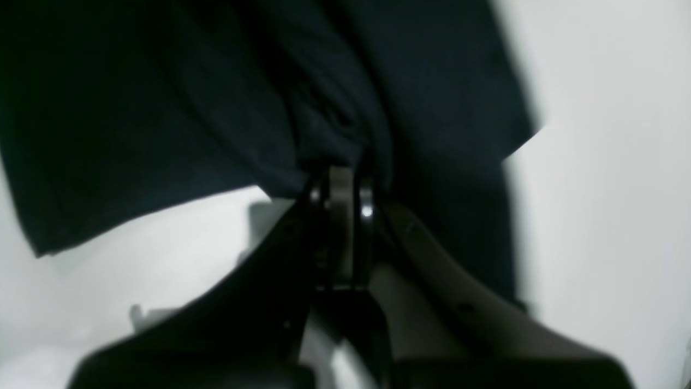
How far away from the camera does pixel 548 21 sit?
0.706 feet

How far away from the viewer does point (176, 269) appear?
171mm

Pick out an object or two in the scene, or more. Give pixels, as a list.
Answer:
- dark t-shirt (214,96)

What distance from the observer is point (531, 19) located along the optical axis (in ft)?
0.692

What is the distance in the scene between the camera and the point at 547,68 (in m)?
0.218

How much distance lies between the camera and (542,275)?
0.234 meters

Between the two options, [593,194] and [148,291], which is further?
[593,194]

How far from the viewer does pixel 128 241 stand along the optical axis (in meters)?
0.162

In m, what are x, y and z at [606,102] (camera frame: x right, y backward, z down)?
(0.210, -0.238, -0.074)

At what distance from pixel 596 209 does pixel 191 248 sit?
1.004 feet

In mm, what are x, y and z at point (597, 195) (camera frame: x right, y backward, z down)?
(207, -244, 1)

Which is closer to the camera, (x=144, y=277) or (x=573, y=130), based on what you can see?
(x=144, y=277)

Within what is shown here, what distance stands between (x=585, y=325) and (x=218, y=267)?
29.9cm

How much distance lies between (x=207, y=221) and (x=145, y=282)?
1.85 inches

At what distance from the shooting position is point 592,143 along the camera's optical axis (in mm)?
238

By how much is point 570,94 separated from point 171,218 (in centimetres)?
29.0

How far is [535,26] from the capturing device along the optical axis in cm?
21.2
